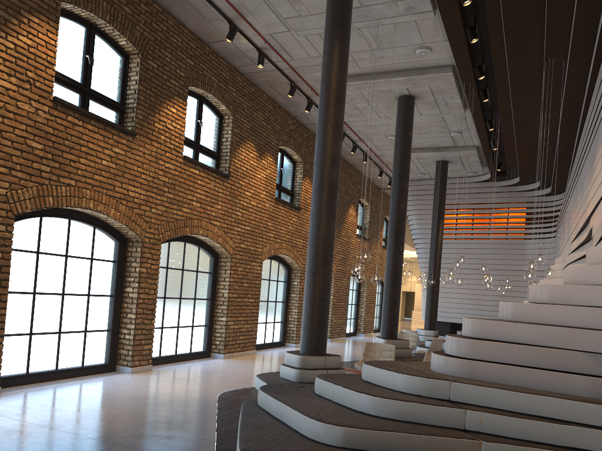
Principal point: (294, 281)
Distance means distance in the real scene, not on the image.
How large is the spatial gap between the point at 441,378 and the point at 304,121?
10832 mm

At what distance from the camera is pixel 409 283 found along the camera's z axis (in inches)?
1587

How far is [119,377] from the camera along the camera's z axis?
26.6 feet

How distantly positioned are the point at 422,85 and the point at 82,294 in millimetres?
7753

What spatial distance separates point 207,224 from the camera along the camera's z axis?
10276 millimetres

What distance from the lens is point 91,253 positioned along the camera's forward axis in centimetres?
809

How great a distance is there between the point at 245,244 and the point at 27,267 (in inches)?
209

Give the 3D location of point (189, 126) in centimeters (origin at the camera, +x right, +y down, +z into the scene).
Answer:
(-204, -299, 1000)

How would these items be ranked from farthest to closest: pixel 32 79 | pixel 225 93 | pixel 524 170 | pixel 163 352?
pixel 524 170 → pixel 225 93 → pixel 163 352 → pixel 32 79

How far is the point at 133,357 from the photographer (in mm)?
8576

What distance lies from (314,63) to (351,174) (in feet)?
26.2

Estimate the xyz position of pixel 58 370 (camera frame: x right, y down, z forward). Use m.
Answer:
(-3.46, 1.30, 7.59)

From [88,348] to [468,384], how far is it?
6087 millimetres

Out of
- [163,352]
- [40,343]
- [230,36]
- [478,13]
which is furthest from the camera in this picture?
[163,352]

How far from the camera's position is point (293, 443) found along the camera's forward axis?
4.03 metres

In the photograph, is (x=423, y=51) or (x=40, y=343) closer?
(x=40, y=343)

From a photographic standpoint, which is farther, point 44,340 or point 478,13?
point 478,13

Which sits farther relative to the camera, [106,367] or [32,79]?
[106,367]

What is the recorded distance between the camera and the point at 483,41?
8881 millimetres

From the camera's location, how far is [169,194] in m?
9.14

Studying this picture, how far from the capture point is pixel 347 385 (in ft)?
15.6

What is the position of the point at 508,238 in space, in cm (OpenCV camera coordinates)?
(731, -148, 1771)

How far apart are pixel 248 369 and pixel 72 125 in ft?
17.3
